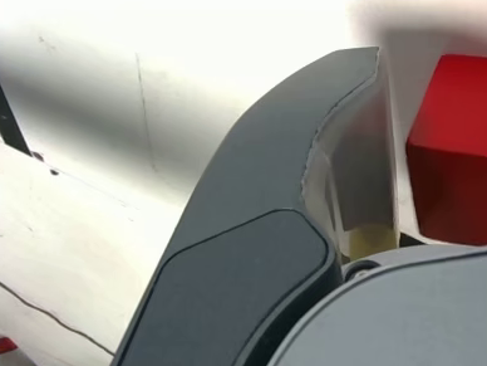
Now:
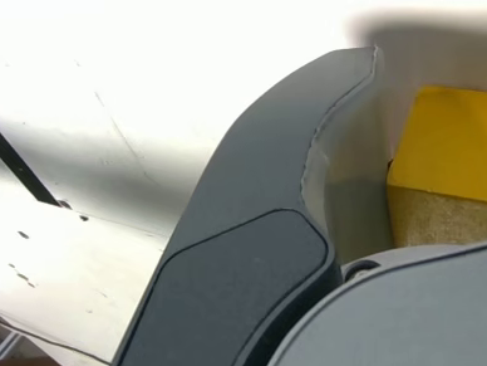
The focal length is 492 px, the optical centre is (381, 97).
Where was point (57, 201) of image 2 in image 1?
[29, 152]
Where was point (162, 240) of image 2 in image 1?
[135, 213]
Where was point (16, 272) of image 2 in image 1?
out of view
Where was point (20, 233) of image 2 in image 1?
out of view
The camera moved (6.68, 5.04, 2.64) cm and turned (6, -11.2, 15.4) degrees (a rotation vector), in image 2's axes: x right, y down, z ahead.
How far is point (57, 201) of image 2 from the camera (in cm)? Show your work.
Match in image 1: (29, 152)
Lens distortion: too large to triangulate
Depth by eye ≈ 30.4 cm
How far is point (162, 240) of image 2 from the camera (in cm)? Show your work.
Match in image 1: (135, 213)
Lens distortion: small
With the camera's turn undone = (135, 213) rotated by (-6, 11.2, -15.4) degrees = (282, 306)
Parallax in x = 282 − 162 = 120 px
Pixels from centre = 282 − 381 = -99 px
Depth = (focal length × move right − pixels from centre × move ahead) / parallax = (492 × 6.68 − (-99) × 2.64) / 120 = (3286.56 − (-261.36)) / 120 = 3547.92 / 120 = 29.6 cm
